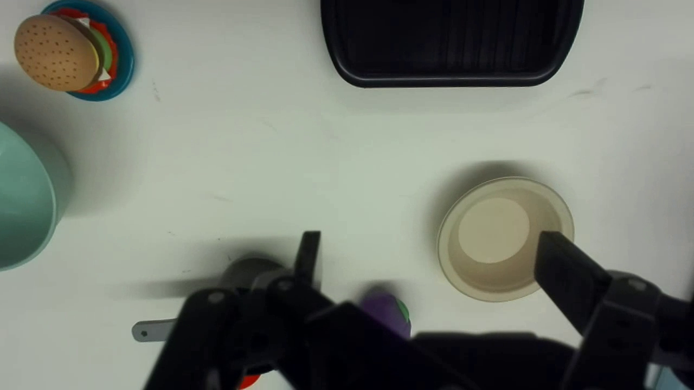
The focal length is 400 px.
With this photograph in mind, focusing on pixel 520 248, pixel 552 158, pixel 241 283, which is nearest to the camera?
pixel 241 283

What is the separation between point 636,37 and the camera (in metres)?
0.432

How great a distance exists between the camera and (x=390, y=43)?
1.381 feet

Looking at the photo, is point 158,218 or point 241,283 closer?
point 241,283

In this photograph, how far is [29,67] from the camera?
1.191ft

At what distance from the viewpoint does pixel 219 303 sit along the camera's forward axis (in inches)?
4.16

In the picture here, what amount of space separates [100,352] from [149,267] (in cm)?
15.3

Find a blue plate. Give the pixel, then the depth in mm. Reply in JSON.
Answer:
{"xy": [127, 51], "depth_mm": 409}

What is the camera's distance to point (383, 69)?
424 millimetres

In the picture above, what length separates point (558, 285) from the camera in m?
0.142

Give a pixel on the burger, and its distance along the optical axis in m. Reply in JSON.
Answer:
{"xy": [56, 52], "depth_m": 0.358}

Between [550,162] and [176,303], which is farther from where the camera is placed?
[176,303]

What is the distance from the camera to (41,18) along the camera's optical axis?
35.4 cm

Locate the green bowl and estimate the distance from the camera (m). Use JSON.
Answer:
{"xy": [21, 189], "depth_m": 0.443}

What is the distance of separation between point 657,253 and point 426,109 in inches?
14.40

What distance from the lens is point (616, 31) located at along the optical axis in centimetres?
43.0

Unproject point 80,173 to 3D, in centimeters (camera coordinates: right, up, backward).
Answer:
(-30.9, 2.7, -45.8)

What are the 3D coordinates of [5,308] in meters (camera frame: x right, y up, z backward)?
(-0.440, -0.144, -0.511)

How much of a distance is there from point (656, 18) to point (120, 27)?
1.846 ft

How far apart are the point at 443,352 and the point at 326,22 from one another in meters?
0.375
